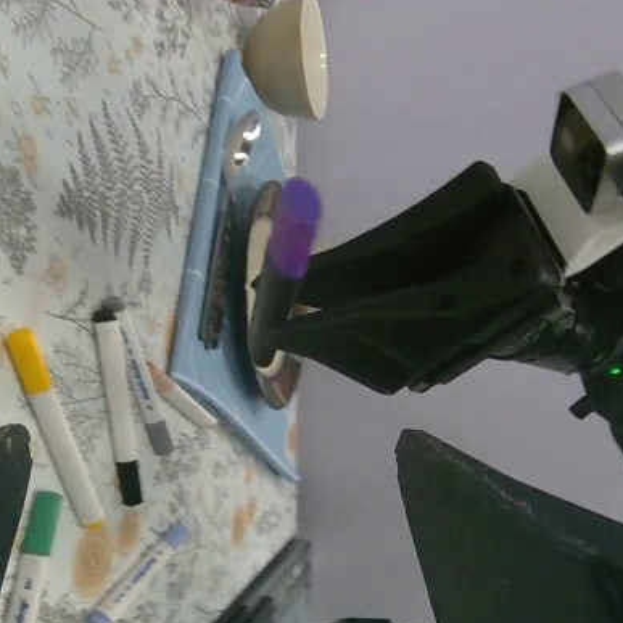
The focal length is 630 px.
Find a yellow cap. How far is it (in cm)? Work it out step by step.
Pixel: (24, 350)
Opposite edges: (17, 330), (40, 391)
Span in pixels = sqrt((40 - 17)**2 + (391 - 330)**2) = 65 px
True span ~ 3.1 cm
Distance from the camera = focal length * true span / span in pixels = 630 * 3.1 / 65 = 30.0 cm
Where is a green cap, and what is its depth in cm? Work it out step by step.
Pixel: (42, 523)
Opposite edges: (35, 554), (50, 491)
Span in pixels = sqrt((50 - 35)**2 + (554 - 491)**2) = 65 px
True span ~ 3.0 cm
Distance from the camera = focal length * true span / span in pixels = 630 * 3.0 / 65 = 29.1 cm
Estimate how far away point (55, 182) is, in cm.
32.1
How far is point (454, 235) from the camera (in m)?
0.300
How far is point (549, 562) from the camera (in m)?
0.081
